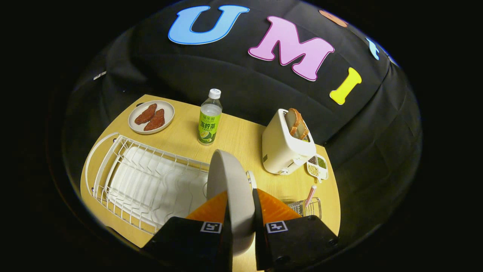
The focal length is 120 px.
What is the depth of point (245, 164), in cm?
41.0
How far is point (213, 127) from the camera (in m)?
0.347
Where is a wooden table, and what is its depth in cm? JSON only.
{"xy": [241, 136], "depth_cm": 49.7}
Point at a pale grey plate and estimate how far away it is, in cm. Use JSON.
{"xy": [231, 189], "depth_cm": 10.9}
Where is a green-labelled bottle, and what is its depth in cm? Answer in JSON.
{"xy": [210, 119], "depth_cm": 32.0}
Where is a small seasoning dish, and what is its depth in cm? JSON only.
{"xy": [317, 166], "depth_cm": 49.9}
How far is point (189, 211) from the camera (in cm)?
23.4
